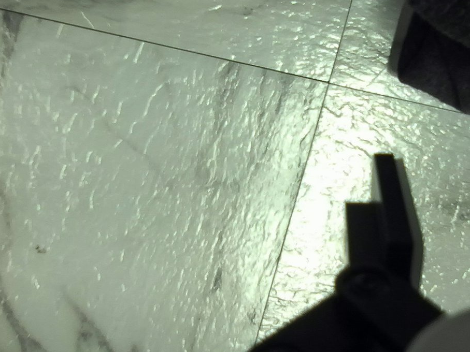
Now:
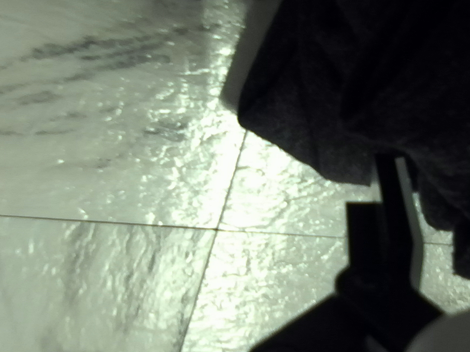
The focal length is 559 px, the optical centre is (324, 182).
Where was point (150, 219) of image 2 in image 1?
[279, 65]
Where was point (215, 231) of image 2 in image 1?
[327, 84]
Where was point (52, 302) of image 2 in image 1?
[205, 129]
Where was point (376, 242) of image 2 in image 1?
on the gripper
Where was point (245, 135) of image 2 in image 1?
out of view
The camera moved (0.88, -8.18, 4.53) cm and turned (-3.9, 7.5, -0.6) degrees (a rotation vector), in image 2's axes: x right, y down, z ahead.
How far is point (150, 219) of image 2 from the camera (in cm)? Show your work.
Same point in image 1: (279, 65)
Lens distortion: small
Corrected for the turn = (279, 65) rotated by (3.9, -7.5, 0.6) degrees = (204, 21)
Disparity in y = 21 - 219 = -198 px
Pixels from centre = 21 - 182 = -161 px
Depth = (focal length * move down - pixels from centre * move ahead) / disparity = (559 * (-8.18) - (-161) * 4.53) / (-198) = (-4572.62 - (-729.33)) / (-198) = -3843.29 / (-198) = 19.4 cm
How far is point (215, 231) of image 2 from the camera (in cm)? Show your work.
Same point in image 1: (327, 84)
Lens distortion: small
Corrected for the turn = (327, 84) rotated by (3.9, -7.5, 0.6) degrees = (254, 43)
Disparity in y = 43 - 231 = -188 px
Pixels from centre = 43 - 182 = -139 px
Depth = (focal length * move down - pixels from centre * move ahead) / disparity = (559 * (-8.18) - (-139) * 4.53) / (-188) = (-4572.62 - (-629.67)) / (-188) = -3942.95 / (-188) = 21.0 cm
